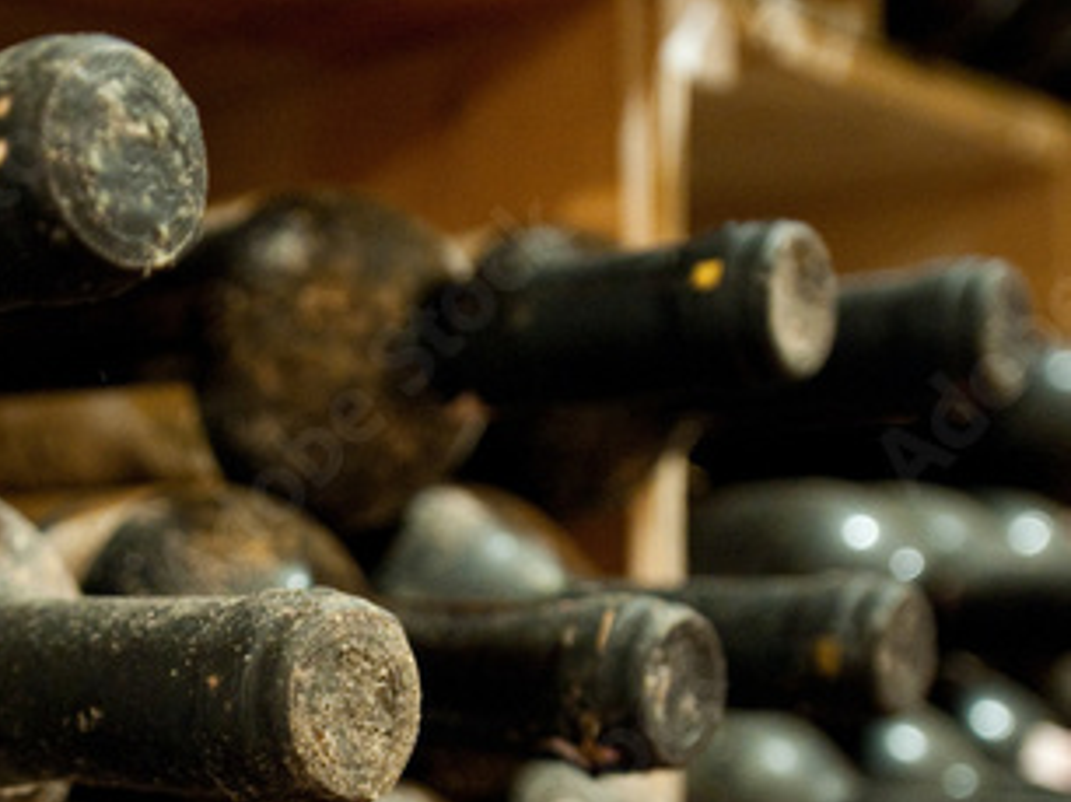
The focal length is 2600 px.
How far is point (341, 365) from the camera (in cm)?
48.5
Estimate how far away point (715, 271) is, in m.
0.436
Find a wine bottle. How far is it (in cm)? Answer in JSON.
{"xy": [421, 337], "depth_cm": 48.9}
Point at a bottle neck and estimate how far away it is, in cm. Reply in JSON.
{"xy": [194, 695], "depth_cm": 34.7}
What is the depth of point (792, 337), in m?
0.437
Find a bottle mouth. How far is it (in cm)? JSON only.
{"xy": [124, 155], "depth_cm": 33.1}
